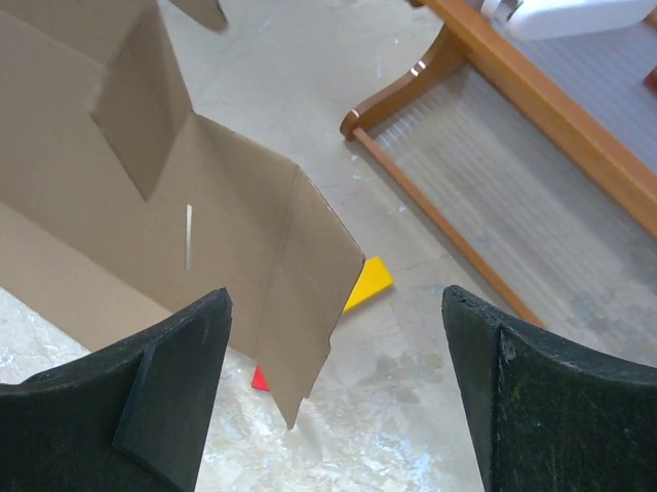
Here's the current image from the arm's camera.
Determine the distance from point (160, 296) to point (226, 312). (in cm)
Looks like 21.3 cm.
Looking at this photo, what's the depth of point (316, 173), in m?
Somewhere near 0.398 m.
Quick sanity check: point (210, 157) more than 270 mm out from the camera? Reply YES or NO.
NO
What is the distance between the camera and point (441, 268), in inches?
It's about 14.8 in away.
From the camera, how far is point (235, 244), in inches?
I'd say 9.5 in.
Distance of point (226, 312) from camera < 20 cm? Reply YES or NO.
YES
